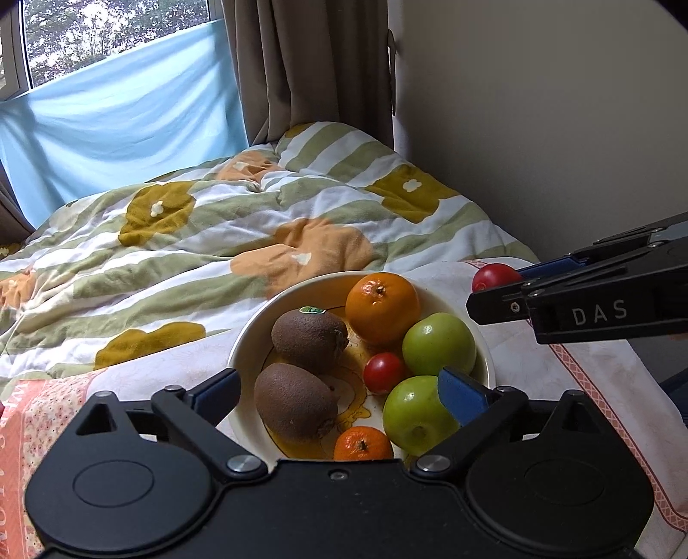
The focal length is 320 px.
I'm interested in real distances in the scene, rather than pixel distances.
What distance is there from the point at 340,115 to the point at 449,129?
0.446m

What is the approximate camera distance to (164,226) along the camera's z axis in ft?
2.295

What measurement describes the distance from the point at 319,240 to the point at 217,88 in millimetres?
945

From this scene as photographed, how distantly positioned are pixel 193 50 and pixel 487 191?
1209 millimetres

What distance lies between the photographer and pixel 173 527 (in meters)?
0.039

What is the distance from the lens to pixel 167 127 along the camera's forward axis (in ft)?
3.410

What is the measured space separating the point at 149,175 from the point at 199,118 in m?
0.320

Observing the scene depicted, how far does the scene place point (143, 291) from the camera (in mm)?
585

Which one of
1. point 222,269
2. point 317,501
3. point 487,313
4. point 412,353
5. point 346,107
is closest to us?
point 317,501

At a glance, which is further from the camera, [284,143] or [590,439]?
[284,143]

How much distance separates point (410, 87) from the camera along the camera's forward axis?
1.004 m

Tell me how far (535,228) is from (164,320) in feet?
3.038

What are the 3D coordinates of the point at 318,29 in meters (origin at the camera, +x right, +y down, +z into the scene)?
(-0.069, -0.918, 0.805)

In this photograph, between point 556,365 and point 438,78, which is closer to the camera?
point 556,365

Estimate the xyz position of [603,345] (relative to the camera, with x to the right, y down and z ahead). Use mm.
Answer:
(253, 45, 227)

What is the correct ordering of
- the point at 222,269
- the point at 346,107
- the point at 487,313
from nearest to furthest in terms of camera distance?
1. the point at 487,313
2. the point at 222,269
3. the point at 346,107

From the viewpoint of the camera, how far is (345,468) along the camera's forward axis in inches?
2.43

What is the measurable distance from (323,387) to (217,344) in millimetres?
131

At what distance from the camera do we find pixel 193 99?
1019mm

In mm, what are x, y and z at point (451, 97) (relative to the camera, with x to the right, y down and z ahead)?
(363, -651, 845)

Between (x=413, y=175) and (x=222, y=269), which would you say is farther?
(x=413, y=175)

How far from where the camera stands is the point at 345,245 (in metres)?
0.630

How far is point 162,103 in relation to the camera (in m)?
0.970
